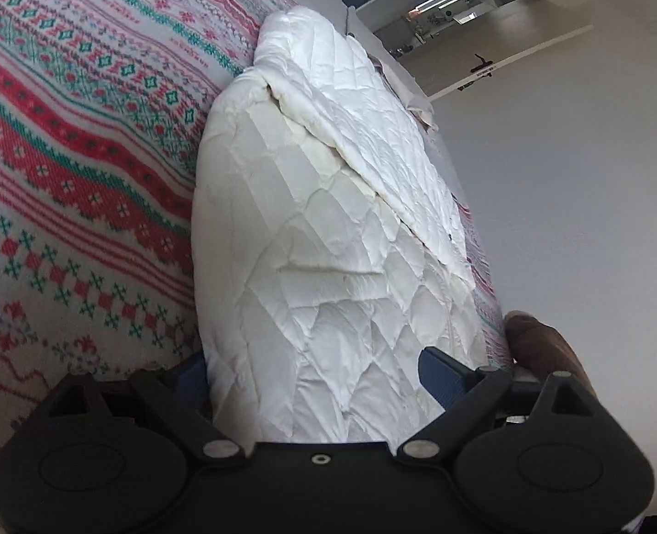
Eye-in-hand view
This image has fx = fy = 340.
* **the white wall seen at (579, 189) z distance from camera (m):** 1.38
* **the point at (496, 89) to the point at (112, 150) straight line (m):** 2.42
